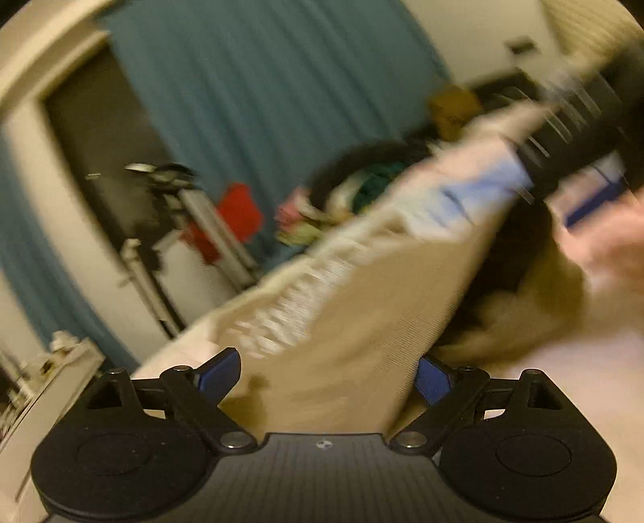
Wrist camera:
camera range to point [432, 128]:
5.3 feet
point [283, 186] depth:
5.0 feet
point-to-point distance point [409, 110]–point [190, 222]:
4.7 feet
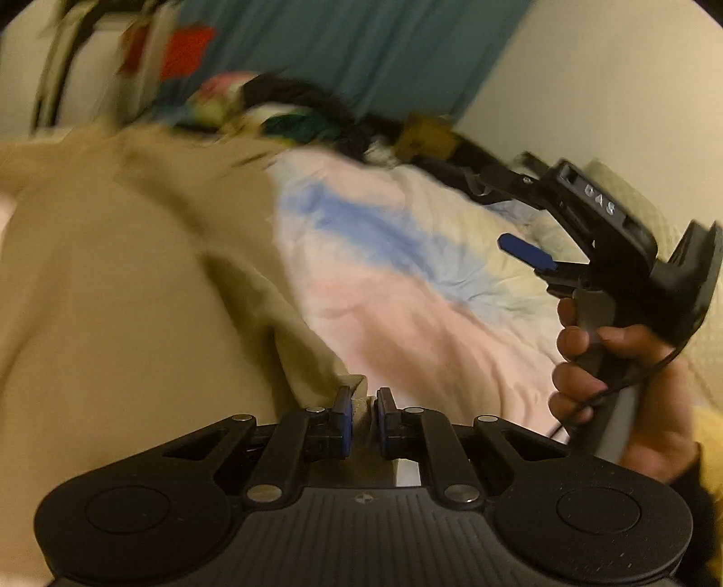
camera range to point [365, 315]:
1.2 feet
point [547, 67] depth:
4.5 feet
point-to-point distance point [453, 75]–point [462, 413]:
6.8 feet
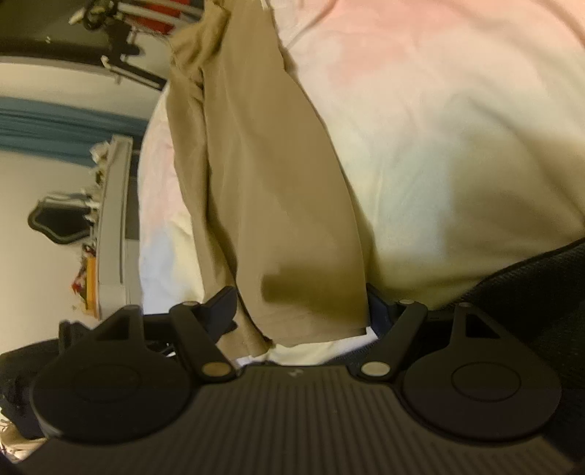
camera range to point [346, 64]:
0.5 feet
point [404, 126] depth:
0.4 feet
point-to-point distance point [346, 64]–point [127, 133]:
6.7 feet
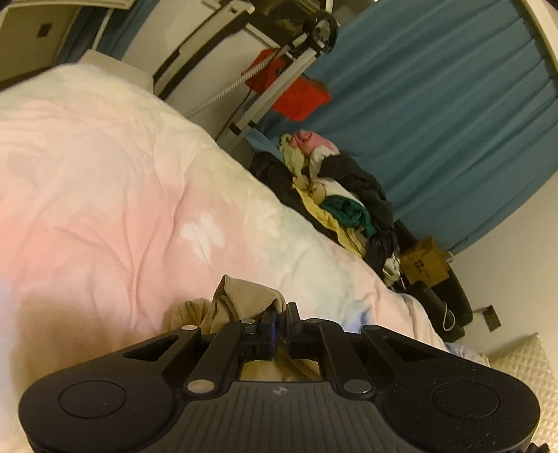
camera range to point [363, 313]:
1.6 feet
point [377, 168] depth:
5.0 feet
point-to-point distance point [373, 132]–point [497, 266]:
4.3 feet
